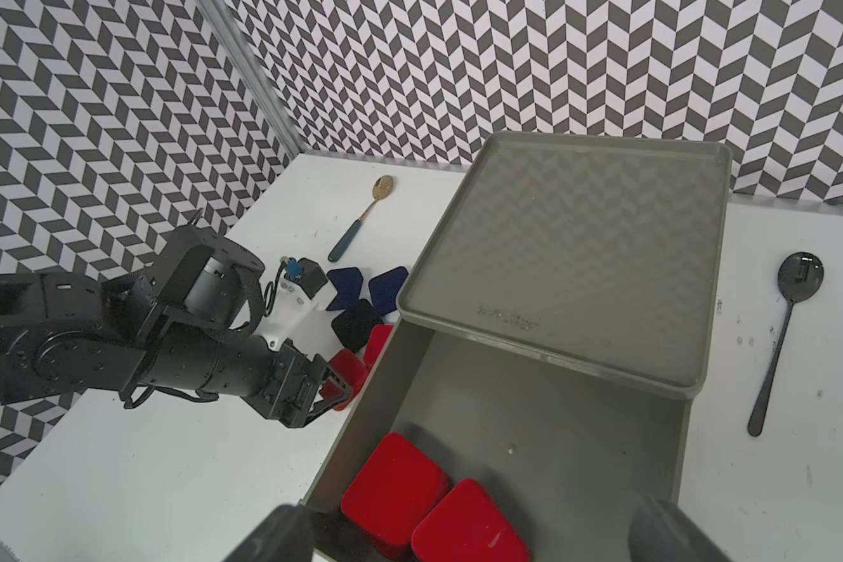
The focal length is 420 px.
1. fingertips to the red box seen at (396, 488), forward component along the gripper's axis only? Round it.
approximately 12cm
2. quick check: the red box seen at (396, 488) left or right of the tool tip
left
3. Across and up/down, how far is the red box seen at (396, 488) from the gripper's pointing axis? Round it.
left: 4cm / down: 15cm
